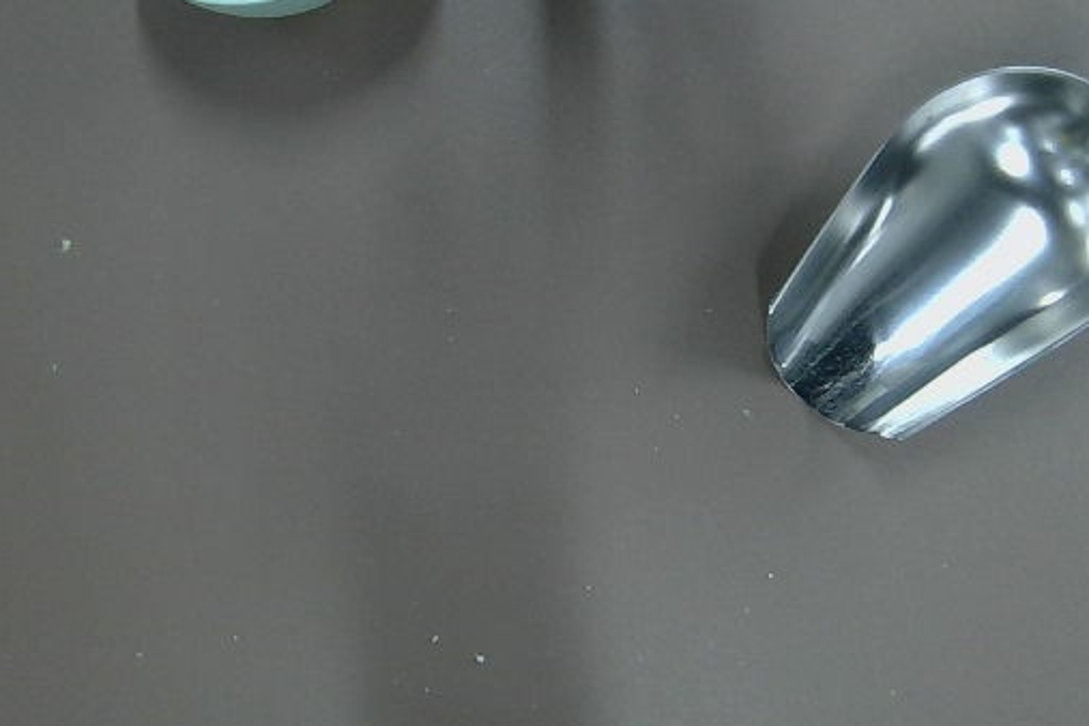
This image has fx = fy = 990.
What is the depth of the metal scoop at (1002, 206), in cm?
35.2
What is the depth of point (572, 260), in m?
0.41
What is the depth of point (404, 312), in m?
0.41
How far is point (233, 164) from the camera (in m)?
0.42
